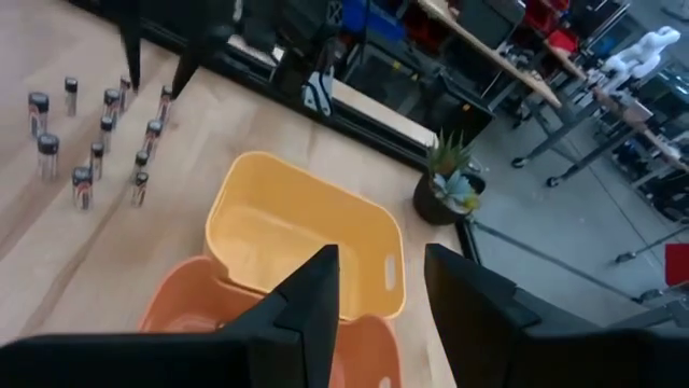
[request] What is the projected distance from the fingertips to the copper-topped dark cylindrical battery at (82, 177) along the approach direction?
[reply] About 17.5 cm
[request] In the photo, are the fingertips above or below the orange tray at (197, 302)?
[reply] Above
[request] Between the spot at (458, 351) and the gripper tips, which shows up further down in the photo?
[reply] The spot at (458, 351)
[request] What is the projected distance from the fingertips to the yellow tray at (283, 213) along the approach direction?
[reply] About 28.3 cm
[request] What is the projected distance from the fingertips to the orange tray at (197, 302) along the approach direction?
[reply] About 13.9 cm
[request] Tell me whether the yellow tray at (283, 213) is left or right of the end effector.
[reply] Left
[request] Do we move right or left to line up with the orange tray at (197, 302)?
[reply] Left
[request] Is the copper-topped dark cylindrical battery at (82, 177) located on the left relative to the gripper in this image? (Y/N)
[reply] Y
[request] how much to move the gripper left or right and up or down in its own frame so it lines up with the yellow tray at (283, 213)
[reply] Left 8.5 cm, down 10.8 cm
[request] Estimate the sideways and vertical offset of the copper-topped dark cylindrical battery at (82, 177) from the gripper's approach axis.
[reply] Left 22.8 cm, down 2.9 cm
